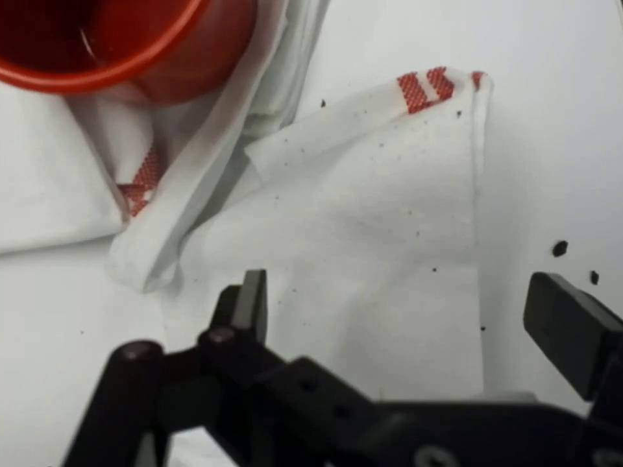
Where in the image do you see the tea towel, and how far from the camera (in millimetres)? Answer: x=377, y=213, 205mm
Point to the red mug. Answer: x=201, y=65
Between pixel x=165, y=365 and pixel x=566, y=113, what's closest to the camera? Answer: pixel x=165, y=365
